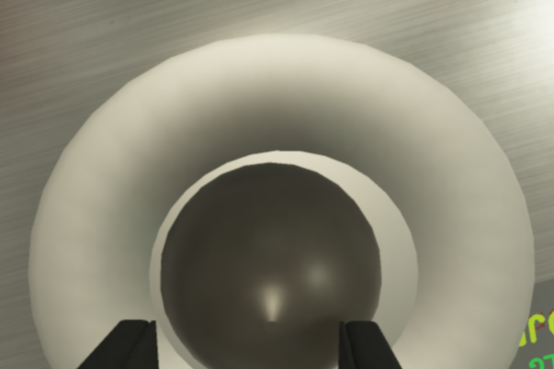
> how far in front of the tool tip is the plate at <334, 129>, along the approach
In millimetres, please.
Around 64 mm forward.
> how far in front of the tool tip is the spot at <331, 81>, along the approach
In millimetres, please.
Around 59 mm forward.
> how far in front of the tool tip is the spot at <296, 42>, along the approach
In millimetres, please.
Around 56 mm forward.
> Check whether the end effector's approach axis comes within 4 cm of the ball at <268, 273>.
Yes.
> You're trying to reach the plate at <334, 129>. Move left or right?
My answer: right.
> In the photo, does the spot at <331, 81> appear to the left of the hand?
No.
